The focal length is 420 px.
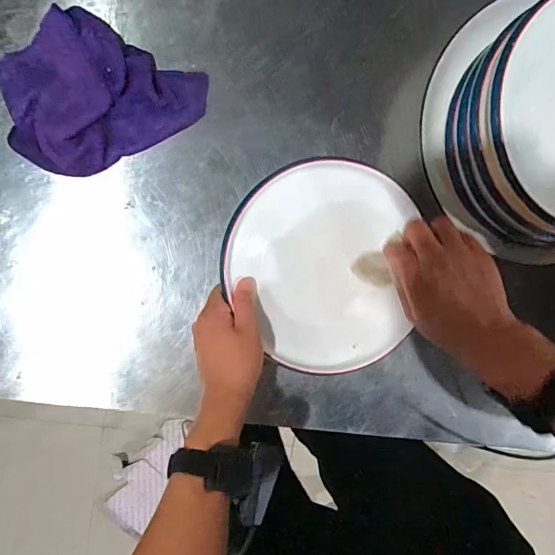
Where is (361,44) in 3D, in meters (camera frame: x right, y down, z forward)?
(0.094, -0.261, 0.476)

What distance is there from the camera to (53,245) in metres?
0.463

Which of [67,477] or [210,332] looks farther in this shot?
[67,477]

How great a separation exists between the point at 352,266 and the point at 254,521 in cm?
28.3

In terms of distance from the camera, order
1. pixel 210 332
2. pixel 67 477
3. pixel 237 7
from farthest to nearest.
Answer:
1. pixel 67 477
2. pixel 237 7
3. pixel 210 332

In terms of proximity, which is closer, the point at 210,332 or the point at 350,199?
the point at 210,332

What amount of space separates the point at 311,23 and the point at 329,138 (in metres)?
0.121

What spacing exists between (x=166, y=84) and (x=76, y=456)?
4.074 feet

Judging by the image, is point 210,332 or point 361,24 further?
point 361,24

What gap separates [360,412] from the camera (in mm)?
527

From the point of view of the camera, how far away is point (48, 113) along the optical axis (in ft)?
1.424

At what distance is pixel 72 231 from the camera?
0.463 m

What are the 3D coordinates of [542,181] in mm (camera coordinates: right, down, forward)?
(281, -101, 447)

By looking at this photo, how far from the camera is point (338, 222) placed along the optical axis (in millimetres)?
483

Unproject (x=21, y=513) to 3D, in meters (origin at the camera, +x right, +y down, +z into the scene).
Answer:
(-0.730, 0.673, 1.161)

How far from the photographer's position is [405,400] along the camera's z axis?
1.752 ft

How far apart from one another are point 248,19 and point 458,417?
1.777 ft

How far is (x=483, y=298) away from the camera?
0.385 meters

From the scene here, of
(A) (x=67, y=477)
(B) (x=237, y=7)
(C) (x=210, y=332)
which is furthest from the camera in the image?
(A) (x=67, y=477)

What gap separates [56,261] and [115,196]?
10.2cm

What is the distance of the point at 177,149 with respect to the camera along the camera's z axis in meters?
0.470

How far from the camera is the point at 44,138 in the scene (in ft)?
1.430

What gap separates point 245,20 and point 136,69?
0.130 metres
